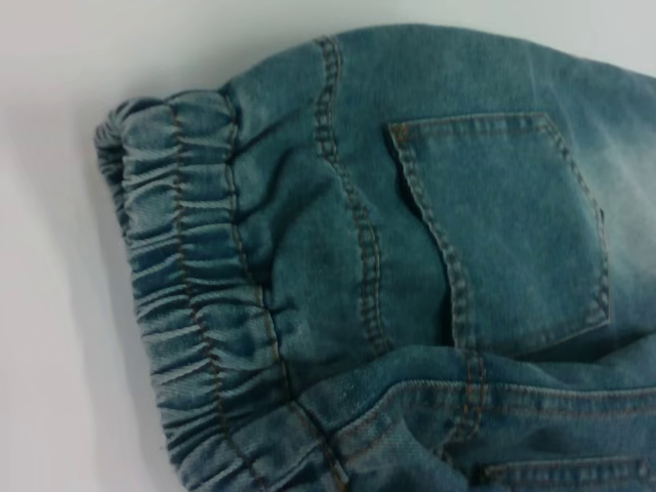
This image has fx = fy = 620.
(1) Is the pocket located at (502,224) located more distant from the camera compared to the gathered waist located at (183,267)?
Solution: yes
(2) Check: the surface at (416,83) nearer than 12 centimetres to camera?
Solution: no
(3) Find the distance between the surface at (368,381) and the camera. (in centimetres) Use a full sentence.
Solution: Looking through the camera, the surface at (368,381) is about 21.4 centimetres away.
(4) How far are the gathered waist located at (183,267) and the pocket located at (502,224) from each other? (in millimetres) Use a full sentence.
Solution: The distance from the gathered waist located at (183,267) to the pocket located at (502,224) is 152 millimetres.
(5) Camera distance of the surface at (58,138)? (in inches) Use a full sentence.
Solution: In camera coordinates, the surface at (58,138) has a depth of 8.1 inches.
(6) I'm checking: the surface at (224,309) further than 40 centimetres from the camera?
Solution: no
